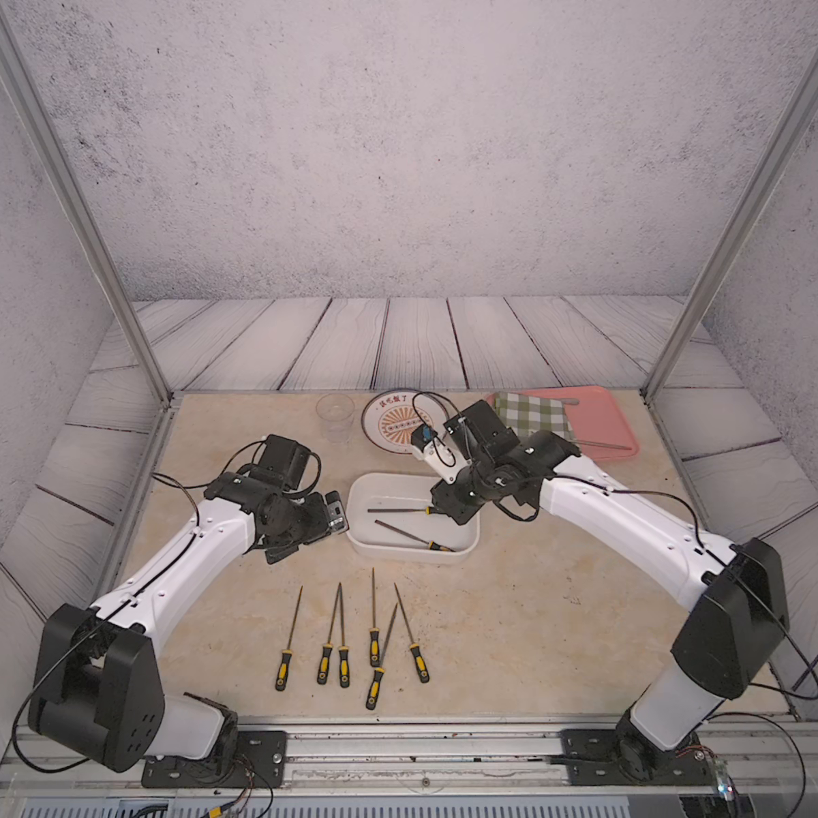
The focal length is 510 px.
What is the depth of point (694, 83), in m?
0.792
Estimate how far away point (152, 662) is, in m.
0.428
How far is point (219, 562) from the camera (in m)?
0.542
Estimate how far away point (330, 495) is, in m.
0.795
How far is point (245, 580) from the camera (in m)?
0.936
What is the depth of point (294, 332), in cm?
114.1
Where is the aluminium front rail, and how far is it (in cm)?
(457, 761), 75.9 cm
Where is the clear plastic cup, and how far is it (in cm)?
(335, 412), 114.9 cm
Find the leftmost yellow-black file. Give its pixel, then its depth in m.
(283, 674), 0.822 m
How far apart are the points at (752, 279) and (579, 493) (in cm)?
70.3
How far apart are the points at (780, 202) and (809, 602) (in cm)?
66.5
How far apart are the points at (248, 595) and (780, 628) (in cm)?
75.6
